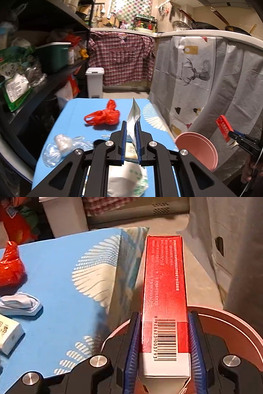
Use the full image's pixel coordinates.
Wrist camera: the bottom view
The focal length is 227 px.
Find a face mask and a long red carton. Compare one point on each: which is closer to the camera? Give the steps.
Face mask: pixel (18, 308), depth ~ 32.3 cm
Long red carton: pixel (166, 295), depth ~ 12.8 cm
Depths: 12.8 < 32.3
Closer: long red carton
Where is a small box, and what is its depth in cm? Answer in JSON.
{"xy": [3, 330], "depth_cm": 27.2}
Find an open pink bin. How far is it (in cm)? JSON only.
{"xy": [260, 347], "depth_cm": 28.8}
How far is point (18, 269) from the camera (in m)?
0.401
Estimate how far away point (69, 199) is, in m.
1.020
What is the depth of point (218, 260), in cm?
66.1
